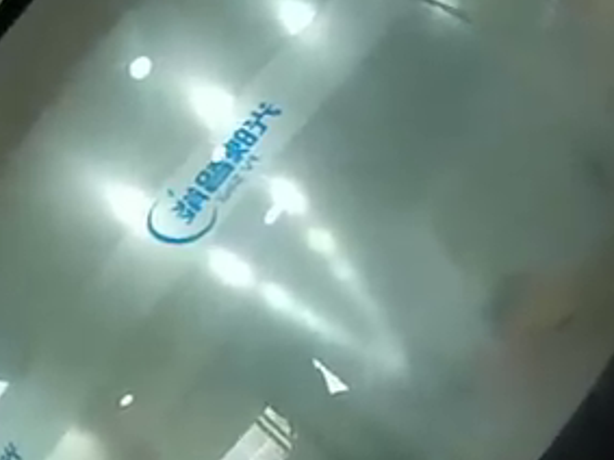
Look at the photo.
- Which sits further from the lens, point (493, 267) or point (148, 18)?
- point (148, 18)
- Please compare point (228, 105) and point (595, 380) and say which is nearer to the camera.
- point (595, 380)
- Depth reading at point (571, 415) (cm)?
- around 41.4 centimetres
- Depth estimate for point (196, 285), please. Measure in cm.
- around 56.9 centimetres
